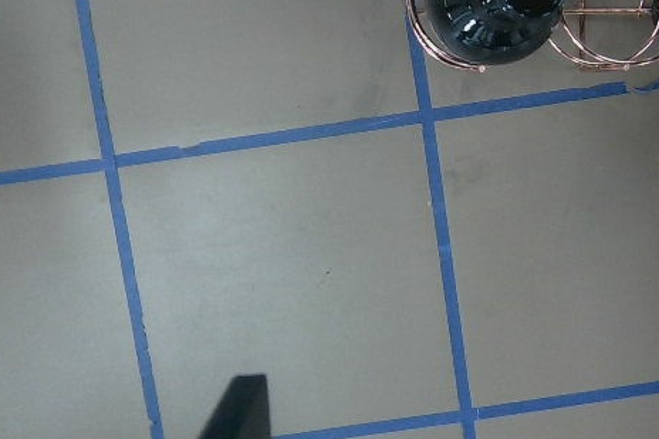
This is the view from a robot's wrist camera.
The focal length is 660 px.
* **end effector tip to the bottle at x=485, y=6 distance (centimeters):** 20.0
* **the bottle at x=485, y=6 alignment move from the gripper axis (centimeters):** right: 2.1, up: 10.5
